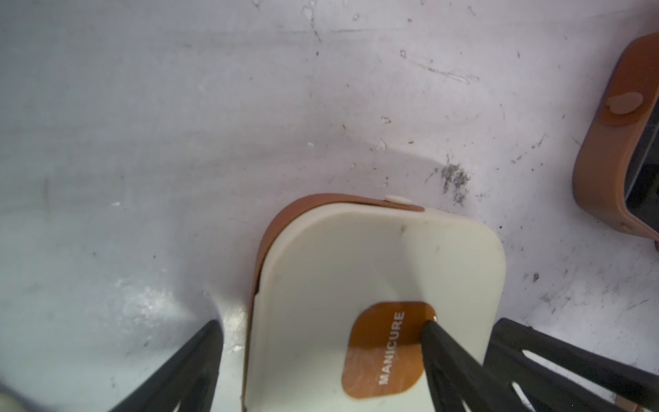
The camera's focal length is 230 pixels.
Distance of the spot at pixel (156, 86) relative to the case seen at (374, 263)?
Best guess: 9.3 centimeters.
How far into the scene is the spot at pixel (232, 169), counting from the camera?
8.8 centimeters, roughly.
How far back from the lens is the case seen at (374, 263)?
I'd estimate 8.2 centimeters.
The spot at pixel (221, 101) or the spot at pixel (418, 156), farther from camera?
The spot at pixel (418, 156), by depth.
